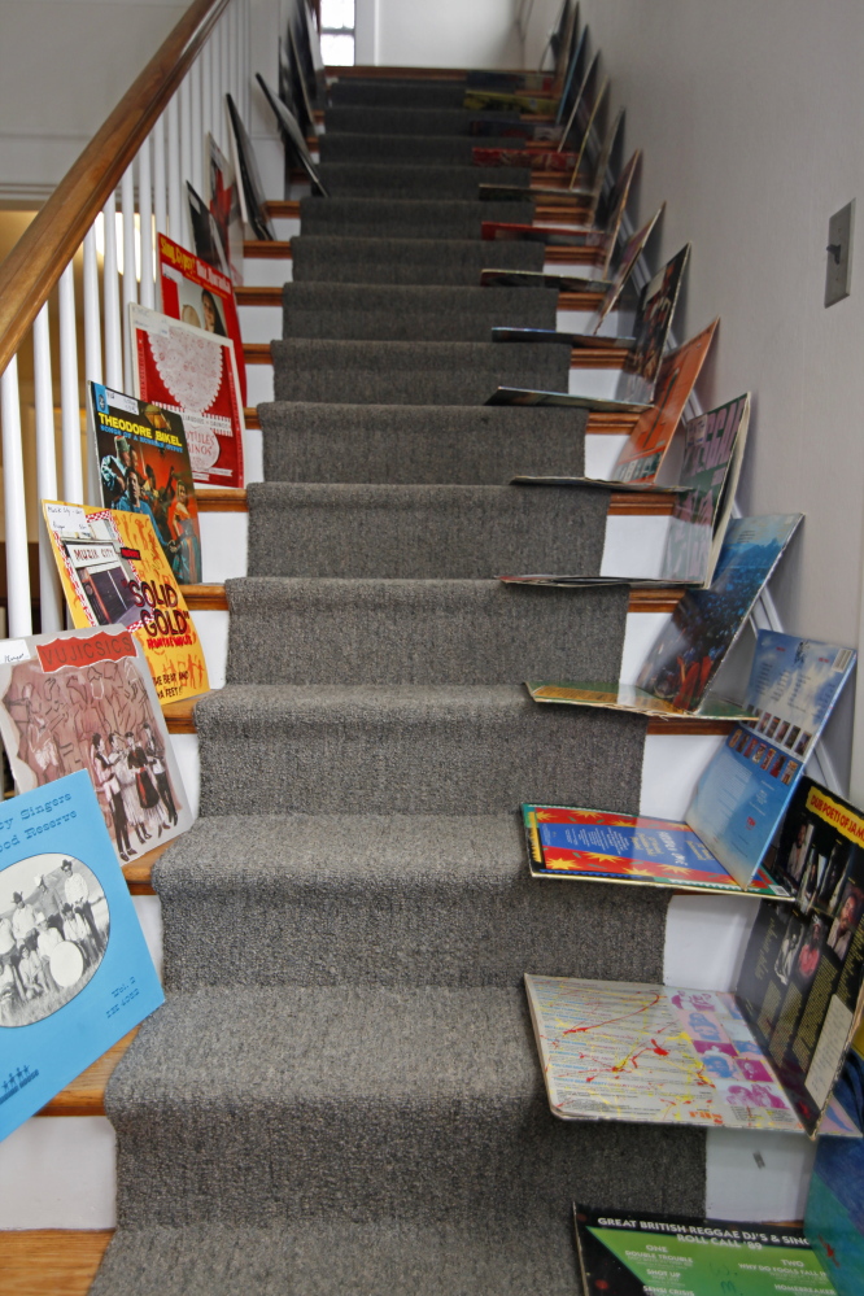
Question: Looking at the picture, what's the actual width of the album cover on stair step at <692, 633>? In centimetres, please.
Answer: about 37.8 cm

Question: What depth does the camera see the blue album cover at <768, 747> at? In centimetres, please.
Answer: about 122.2 cm

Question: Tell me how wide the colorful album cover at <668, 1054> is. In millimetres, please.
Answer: about 289 mm

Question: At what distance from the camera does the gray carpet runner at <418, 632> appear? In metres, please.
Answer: about 1.505 m

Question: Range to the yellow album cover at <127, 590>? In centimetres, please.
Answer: about 136.7 cm

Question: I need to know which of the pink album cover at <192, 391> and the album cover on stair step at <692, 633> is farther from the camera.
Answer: the pink album cover

